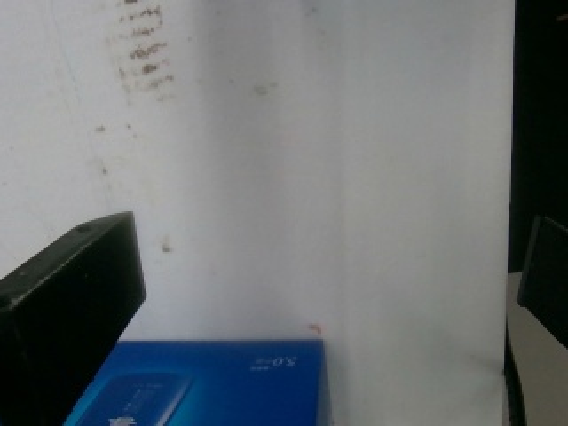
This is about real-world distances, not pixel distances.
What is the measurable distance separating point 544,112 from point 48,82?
1.310 ft

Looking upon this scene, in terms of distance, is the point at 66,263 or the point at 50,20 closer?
the point at 66,263

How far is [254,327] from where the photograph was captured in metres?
0.320

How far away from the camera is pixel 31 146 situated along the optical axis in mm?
303

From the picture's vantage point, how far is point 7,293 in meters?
0.063

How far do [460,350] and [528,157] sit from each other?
18.0 cm

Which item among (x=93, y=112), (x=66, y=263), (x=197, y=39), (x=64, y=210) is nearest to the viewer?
(x=66, y=263)

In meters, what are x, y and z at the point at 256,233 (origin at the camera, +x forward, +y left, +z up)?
(0.296, 0.021, -0.016)

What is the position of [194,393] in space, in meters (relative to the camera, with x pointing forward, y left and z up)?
(0.270, 0.063, -0.126)

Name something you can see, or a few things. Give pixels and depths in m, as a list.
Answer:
- blue carton (217, 380): 0.279 m

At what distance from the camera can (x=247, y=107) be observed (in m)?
0.270

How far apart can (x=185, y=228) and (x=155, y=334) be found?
10.6 cm

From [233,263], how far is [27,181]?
0.587ft

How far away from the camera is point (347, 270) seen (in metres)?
0.294

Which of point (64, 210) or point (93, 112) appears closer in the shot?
point (93, 112)

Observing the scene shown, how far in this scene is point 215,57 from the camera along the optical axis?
0.865 ft

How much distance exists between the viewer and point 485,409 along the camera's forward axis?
0.311 m

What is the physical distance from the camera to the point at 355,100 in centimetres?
25.8
